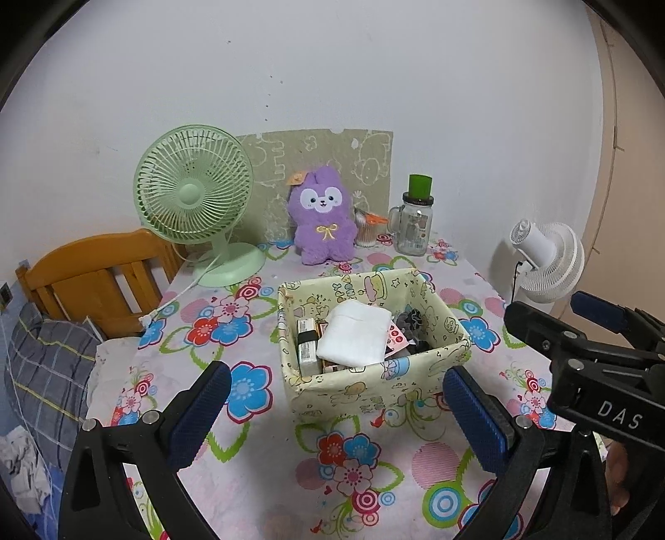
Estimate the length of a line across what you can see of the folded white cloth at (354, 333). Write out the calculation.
Real span ≈ 7.0 cm
Endpoints: (326, 325), (387, 344)
Span in the image = √((387 - 326)² + (344 - 325)²) = 64 px
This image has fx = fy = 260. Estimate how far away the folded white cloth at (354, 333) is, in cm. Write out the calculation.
Depth = focal length × real span / span in the image = 260 × 7.0 / 64 = 28.4 cm
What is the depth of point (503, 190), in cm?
65.8
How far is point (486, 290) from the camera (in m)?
0.473
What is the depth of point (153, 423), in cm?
6.1
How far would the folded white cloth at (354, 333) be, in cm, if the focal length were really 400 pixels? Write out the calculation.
Depth = focal length × real span / span in the image = 400 × 7.0 / 64 = 43.8 cm
